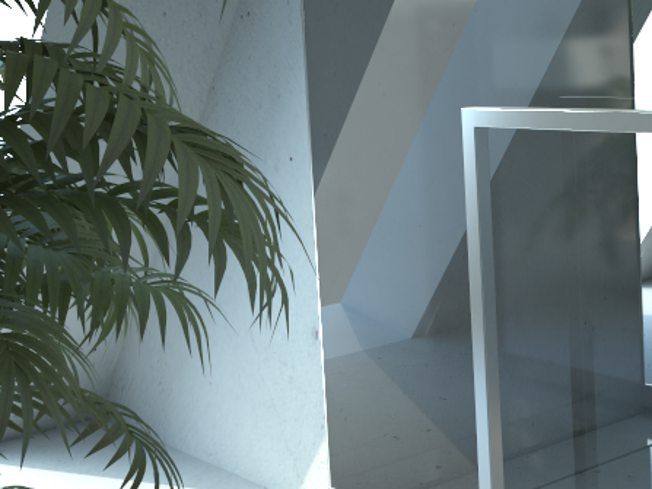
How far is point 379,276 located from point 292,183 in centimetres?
31

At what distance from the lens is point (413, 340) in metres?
2.42

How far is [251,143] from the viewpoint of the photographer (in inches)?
109

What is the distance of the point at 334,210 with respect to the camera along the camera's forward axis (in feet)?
8.39

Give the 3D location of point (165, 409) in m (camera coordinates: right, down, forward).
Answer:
(-0.39, 0.40, 3.23)

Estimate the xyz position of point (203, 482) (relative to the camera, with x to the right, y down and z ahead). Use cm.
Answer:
(-28, 53, 297)

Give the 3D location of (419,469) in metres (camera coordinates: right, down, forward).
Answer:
(0.18, 0.42, 2.46)

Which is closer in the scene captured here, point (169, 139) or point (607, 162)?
point (169, 139)

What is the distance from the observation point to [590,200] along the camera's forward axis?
2.02 metres

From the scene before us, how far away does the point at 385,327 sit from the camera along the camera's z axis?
248 centimetres

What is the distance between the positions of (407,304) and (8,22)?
995 millimetres

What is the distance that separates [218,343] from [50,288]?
1.90m

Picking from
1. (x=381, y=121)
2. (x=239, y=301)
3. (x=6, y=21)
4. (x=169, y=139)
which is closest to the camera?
(x=169, y=139)

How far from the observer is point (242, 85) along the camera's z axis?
275cm

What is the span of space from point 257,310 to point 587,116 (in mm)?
1175

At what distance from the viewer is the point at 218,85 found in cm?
283

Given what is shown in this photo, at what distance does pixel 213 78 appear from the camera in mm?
2843

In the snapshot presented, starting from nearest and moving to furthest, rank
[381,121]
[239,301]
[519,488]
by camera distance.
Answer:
[519,488] < [381,121] < [239,301]

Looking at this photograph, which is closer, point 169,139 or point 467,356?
point 169,139

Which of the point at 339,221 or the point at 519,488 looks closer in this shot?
the point at 519,488

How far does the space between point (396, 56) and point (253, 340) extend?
81cm

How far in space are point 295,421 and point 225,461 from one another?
13.0 inches

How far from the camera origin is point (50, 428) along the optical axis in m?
3.44
